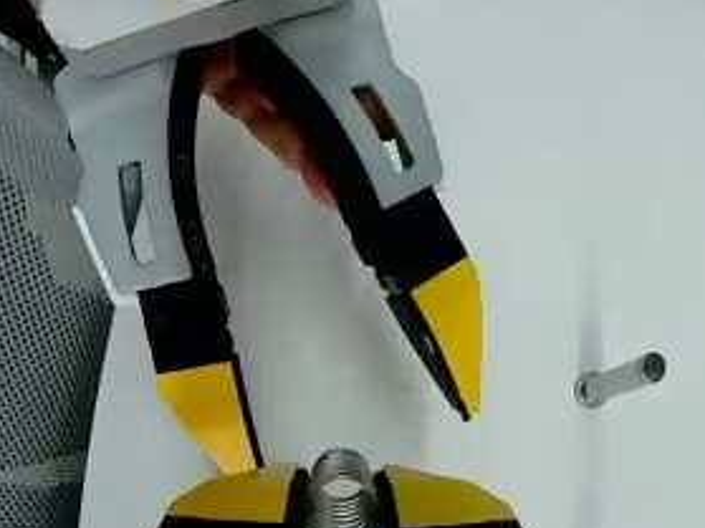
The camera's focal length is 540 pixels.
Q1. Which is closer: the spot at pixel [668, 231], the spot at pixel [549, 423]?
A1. the spot at pixel [549, 423]

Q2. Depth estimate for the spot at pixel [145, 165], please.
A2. 12.5cm

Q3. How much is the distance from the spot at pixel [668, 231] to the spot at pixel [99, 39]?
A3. 28.7cm

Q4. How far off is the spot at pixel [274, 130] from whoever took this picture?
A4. 17.6cm

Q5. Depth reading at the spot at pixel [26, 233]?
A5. 21.8cm

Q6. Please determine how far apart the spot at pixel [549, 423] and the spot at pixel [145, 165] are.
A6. 19.5cm

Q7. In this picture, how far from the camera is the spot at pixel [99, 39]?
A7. 9.8cm

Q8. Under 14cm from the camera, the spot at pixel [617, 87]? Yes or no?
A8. no

